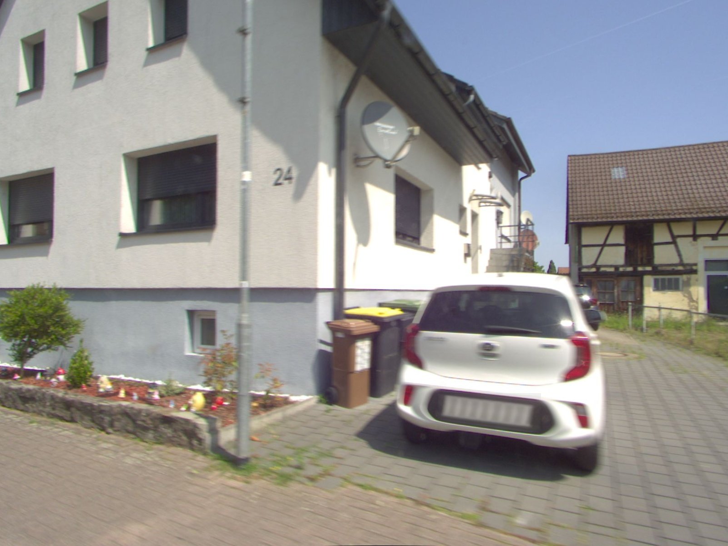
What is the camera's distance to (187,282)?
6.34 metres

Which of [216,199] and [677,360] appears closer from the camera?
[216,199]

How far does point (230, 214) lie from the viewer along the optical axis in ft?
19.6

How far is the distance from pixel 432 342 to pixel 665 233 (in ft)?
67.6

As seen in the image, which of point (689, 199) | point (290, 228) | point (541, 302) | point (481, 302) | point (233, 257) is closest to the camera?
point (541, 302)

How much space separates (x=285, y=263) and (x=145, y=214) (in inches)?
124

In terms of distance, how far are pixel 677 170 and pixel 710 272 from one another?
5.42 metres

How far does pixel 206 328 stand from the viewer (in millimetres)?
6547

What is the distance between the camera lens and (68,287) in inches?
301

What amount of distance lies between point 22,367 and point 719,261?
985 inches

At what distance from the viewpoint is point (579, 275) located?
20814mm

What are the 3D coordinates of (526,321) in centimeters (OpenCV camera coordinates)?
(133, 38, 359)

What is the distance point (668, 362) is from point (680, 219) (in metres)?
14.1

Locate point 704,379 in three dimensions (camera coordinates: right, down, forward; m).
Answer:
(5.06, 1.52, 6.45)

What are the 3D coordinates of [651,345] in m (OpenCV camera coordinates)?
(7.06, 1.71, 10.71)

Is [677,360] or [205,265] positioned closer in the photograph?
[205,265]

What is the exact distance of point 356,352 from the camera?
193 inches

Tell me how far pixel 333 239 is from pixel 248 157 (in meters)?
2.09

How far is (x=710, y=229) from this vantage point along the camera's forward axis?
61.7 feet

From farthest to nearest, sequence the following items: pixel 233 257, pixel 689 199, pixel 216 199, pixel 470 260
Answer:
pixel 689 199 → pixel 470 260 → pixel 216 199 → pixel 233 257

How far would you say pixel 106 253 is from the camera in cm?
718

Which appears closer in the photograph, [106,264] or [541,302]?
[541,302]

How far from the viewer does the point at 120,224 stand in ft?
23.2
